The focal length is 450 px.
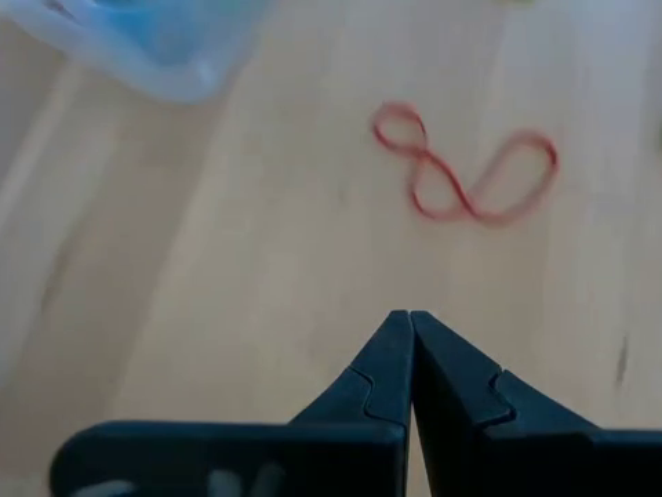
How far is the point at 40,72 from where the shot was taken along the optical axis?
253 mm

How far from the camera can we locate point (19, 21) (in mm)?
260

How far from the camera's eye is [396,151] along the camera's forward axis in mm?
245

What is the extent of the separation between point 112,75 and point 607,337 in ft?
0.987

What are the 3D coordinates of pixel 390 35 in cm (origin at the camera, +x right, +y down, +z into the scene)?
(3.6, -12.7, 26.5)

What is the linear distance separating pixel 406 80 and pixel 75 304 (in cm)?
21.1

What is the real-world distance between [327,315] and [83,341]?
117mm

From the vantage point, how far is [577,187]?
24.2 cm

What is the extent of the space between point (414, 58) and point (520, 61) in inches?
2.55

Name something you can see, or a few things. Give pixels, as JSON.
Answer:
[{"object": "red band", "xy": [455, 182]}]

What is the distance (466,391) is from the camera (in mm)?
65

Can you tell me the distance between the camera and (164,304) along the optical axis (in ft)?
0.728

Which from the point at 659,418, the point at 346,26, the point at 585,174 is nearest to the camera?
the point at 659,418

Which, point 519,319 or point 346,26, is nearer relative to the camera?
point 519,319

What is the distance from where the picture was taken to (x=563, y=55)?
0.867 feet

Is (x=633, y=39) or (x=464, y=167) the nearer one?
(x=464, y=167)

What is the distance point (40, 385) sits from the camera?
211 mm

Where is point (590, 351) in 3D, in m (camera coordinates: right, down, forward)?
(0.133, 0.052, 0.219)
